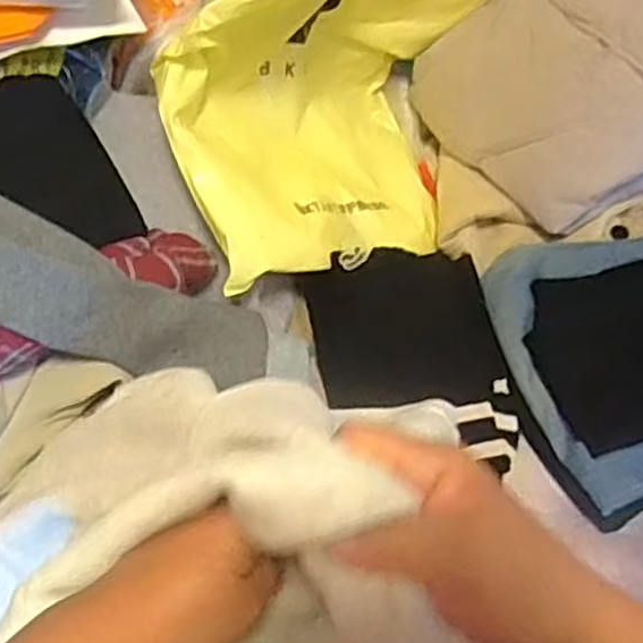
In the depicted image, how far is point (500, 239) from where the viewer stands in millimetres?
1002

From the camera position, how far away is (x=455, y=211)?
3.286ft

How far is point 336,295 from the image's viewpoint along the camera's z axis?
2.977 feet

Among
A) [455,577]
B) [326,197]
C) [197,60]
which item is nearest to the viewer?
[455,577]

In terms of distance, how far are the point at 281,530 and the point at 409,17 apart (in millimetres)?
828

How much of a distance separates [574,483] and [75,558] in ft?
2.150

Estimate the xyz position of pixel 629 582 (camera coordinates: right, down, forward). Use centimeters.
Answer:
(32.4, 27.6, 89.3)

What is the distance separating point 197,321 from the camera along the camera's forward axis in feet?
2.445

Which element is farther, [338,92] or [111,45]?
[338,92]

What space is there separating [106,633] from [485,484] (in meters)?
0.163

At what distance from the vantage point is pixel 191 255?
786 mm

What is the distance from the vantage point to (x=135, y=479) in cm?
44.2

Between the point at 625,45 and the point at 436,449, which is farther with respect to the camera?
the point at 625,45

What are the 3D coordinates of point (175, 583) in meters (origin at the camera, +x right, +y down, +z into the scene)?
(-0.063, 0.112, 0.336)

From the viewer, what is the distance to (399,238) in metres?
0.956

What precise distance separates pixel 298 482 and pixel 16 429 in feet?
1.571

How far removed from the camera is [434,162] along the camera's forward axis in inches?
42.01

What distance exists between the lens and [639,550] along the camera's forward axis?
90.0cm

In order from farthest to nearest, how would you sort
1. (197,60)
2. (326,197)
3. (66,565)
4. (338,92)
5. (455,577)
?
(338,92) > (326,197) > (197,60) > (66,565) > (455,577)

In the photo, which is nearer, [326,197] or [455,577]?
[455,577]

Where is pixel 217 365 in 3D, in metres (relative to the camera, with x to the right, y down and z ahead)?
(-0.102, 0.042, 0.758)

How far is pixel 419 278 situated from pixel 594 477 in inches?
10.97

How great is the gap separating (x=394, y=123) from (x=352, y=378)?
376mm
